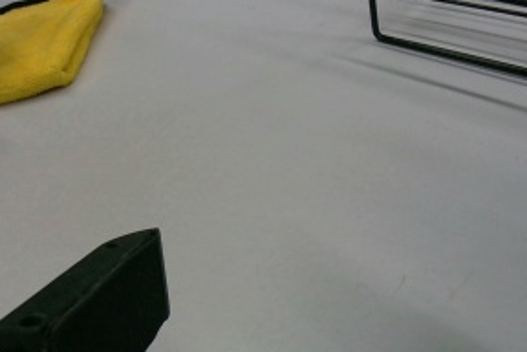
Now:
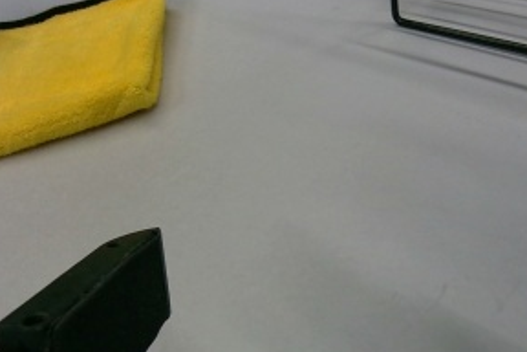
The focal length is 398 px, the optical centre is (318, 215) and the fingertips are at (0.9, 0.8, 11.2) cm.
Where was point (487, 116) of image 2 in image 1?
[458, 126]
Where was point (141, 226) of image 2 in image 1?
[139, 225]
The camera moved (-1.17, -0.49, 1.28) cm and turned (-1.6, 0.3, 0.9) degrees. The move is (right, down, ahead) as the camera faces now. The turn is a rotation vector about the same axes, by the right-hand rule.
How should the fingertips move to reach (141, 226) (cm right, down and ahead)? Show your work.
Same point in image 1: (139, 225)
Lens distortion: small, but the shift is too small to rely on once the turn is undone
Estimated depth ≈ 18.7 cm
Right of the camera = (x − centre x) × depth ÷ focal length = (141 − 318) × 18.7 ÷ 398 = -8.3 cm
Down from the camera = (y − centre y) × depth ÷ focal length = (226 − 215) × 18.7 ÷ 398 = 0.5 cm
Offset = (right, down, depth) − fingertips = (-8.3, 0.5, 18.7) − (0.9, 0.8, 11.2) = (-9.2, -0.3, 7.5) cm
Would closing now pinch that exact spot? no
